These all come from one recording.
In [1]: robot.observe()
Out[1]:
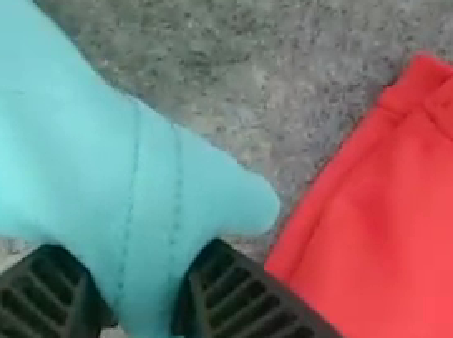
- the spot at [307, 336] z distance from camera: 108 millimetres
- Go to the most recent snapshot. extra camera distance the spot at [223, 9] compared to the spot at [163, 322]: 155 millimetres
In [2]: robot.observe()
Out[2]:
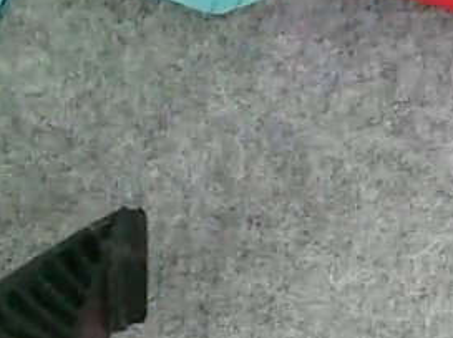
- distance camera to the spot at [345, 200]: 220 millimetres
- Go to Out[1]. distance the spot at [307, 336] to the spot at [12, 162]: 58 millimetres
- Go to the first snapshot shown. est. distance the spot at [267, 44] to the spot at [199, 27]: 28 millimetres
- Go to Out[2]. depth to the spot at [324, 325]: 235 millimetres
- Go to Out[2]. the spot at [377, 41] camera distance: 204 millimetres
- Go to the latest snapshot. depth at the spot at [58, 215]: 210 millimetres
